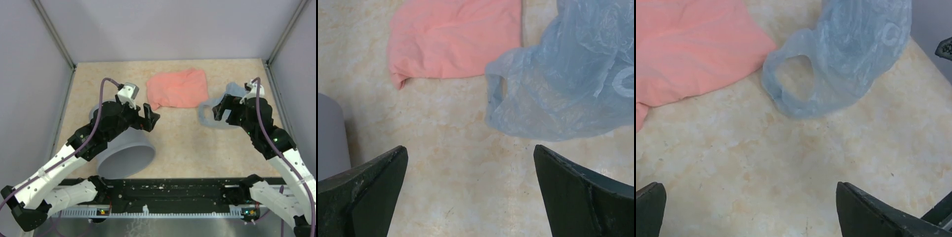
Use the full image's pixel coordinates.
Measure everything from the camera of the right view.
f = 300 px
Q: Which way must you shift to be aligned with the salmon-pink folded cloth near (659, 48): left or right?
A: It's left for the salmon-pink folded cloth near (659, 48).
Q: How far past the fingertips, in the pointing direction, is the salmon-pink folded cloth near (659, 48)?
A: Looks like 36.0 cm.
